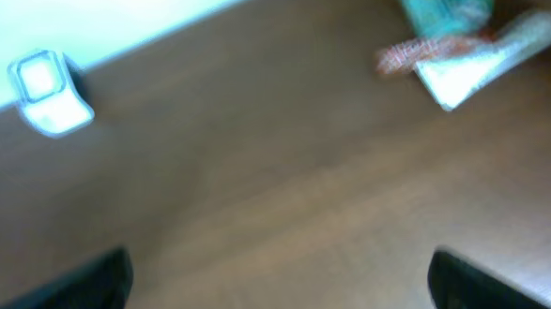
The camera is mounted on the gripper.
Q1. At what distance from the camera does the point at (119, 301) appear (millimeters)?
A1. Somewhere near 88 mm.

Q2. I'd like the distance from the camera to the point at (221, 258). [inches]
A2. It's roughly 16.1 in from the lens.

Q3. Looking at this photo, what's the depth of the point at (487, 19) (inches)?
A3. 19.7 in or so.

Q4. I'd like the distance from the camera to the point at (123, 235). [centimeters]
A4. That's 44.7 cm.

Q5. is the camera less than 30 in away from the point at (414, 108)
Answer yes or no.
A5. yes

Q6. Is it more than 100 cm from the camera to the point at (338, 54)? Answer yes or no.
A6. no

